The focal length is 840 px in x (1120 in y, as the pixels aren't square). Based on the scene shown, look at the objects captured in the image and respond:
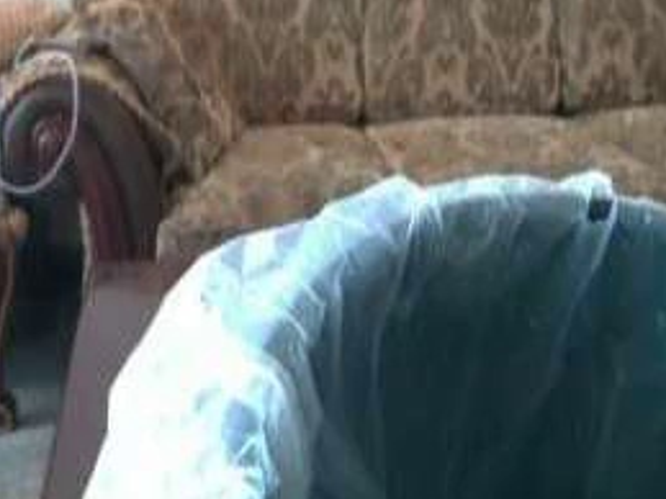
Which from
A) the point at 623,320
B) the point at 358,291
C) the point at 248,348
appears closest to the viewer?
the point at 248,348

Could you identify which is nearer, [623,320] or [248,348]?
[248,348]

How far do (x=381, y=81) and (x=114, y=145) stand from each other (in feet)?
2.89

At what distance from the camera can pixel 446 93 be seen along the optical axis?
2366 mm

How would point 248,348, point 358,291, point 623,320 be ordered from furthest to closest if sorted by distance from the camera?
point 623,320
point 358,291
point 248,348

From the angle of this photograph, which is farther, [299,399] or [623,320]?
[623,320]

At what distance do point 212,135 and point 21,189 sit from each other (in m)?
0.45

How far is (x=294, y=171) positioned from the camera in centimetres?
187.8

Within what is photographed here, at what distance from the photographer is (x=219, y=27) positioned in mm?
2238

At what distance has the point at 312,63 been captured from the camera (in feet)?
7.53

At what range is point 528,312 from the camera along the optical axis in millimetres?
277

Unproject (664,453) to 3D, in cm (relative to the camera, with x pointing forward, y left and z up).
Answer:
(28.2, -10.2, -4.8)

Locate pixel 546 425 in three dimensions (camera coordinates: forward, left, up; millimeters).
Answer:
(284, -67, -43)

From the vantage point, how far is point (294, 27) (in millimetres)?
2280

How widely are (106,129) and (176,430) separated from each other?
155.9 centimetres

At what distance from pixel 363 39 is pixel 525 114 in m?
0.47

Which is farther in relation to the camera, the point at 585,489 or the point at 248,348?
the point at 585,489

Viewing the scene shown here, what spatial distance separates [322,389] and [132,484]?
58 millimetres

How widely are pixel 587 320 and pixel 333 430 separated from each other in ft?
0.30

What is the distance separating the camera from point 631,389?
28.2 cm

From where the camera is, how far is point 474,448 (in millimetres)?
281

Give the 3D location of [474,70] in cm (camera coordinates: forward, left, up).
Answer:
(237.6, -36.9, 36.7)

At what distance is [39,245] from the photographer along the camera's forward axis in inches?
70.17
